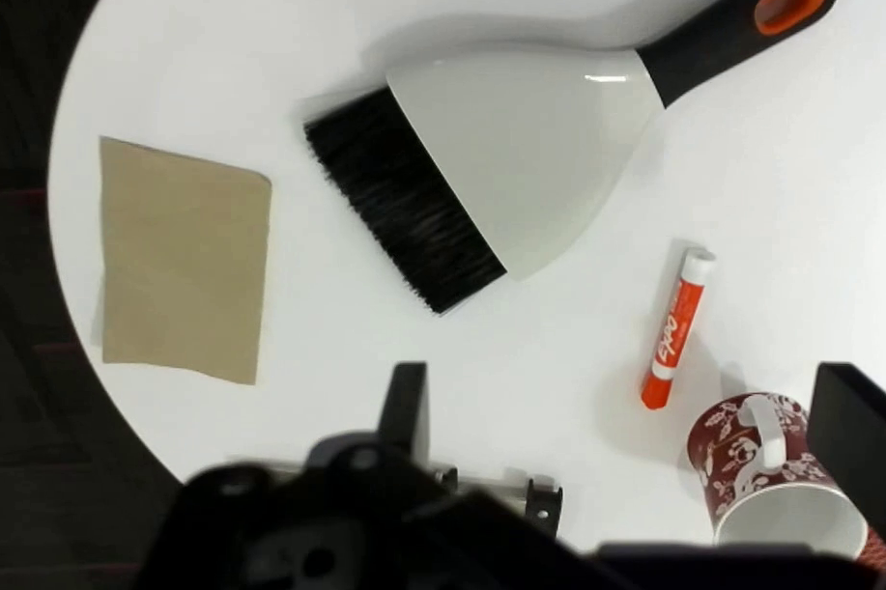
Starting at the hand brush at [528, 166] in the picture, which horizontal direction leads toward the mug at [735, 452], left or right? Answer: right
Because of the mug at [735, 452], which side of the frame is the risky lane, left or right? Answer: right
Suppose a detector swapped the horizontal pixel positions of the hand brush at [528, 166] and the marker at [673, 331], with x growing rightward. Would the x-value it gives the hand brush at [528, 166] be too small or too large? Answer: too large
Of the right or left border of the picture, which does the marker at [673, 331] sit away from? Answer: left
